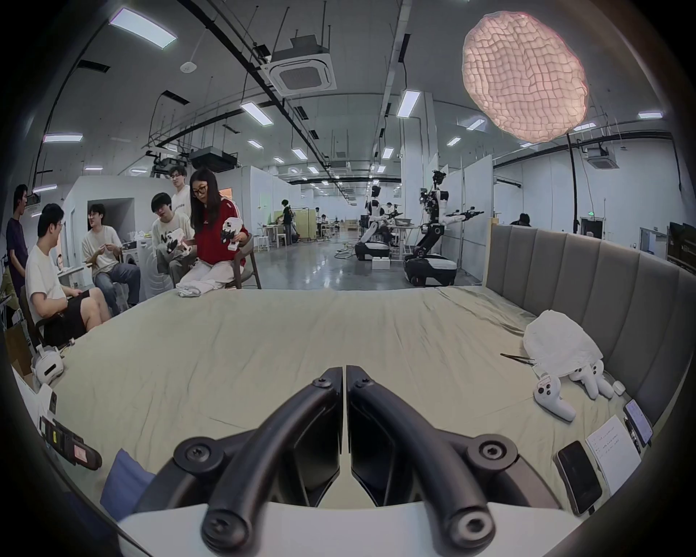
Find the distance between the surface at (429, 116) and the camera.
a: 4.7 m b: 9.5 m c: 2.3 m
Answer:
a
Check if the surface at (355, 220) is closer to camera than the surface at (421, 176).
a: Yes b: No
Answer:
b
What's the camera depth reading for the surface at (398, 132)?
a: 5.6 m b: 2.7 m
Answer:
a
